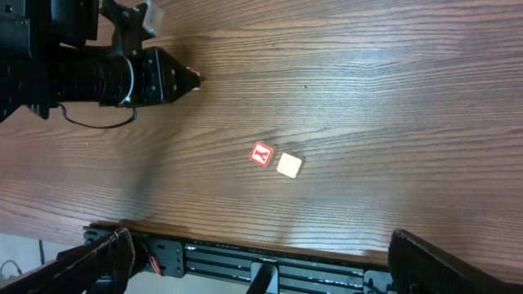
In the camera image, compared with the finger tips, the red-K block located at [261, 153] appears higher.
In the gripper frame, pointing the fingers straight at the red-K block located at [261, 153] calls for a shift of 0.2 cm right and 10.9 cm down.
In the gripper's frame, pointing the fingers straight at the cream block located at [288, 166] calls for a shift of 4.1 cm right and 11.9 cm down.
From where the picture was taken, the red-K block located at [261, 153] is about 40.6 cm away.
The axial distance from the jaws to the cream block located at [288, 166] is 27.3 cm.
